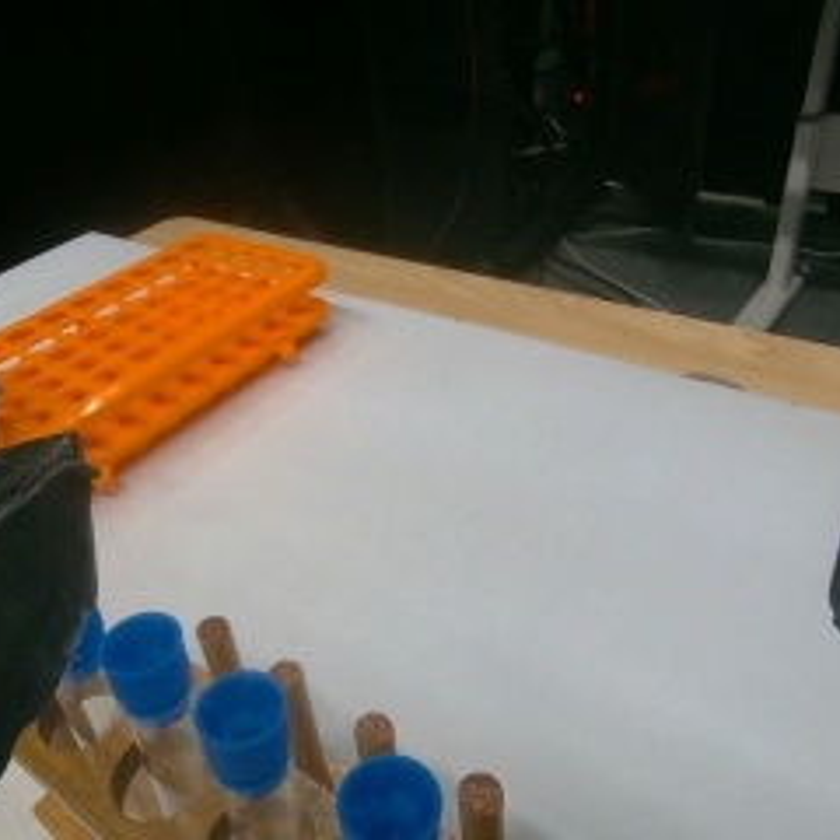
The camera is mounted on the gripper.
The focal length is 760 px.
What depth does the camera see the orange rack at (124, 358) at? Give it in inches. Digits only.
15.8
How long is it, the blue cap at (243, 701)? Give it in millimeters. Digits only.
21
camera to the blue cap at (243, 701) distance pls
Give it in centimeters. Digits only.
13.6
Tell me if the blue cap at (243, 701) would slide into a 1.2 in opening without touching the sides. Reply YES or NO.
YES.
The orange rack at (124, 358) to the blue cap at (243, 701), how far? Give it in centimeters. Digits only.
29.9
